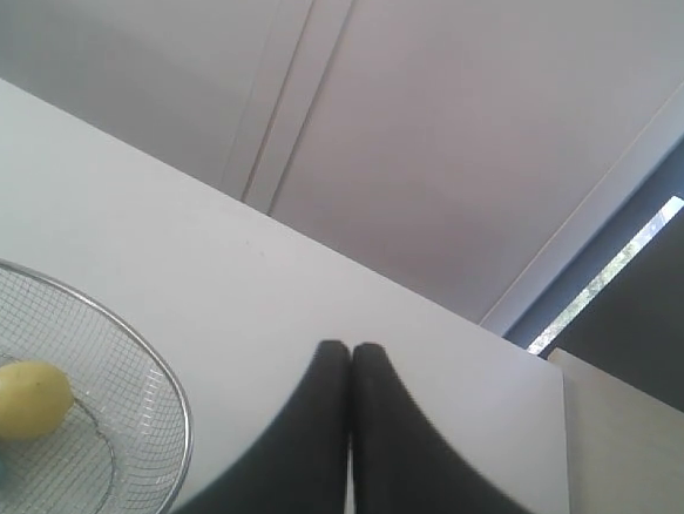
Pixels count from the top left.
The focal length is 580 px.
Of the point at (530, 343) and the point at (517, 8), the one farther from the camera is the point at (530, 343).
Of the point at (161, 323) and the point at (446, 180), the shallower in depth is the point at (161, 323).
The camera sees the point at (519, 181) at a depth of 106.5cm.
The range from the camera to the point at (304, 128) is 112.7cm.
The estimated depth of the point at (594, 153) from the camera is 99.5cm.
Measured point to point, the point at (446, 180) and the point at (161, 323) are 67.2cm apart.
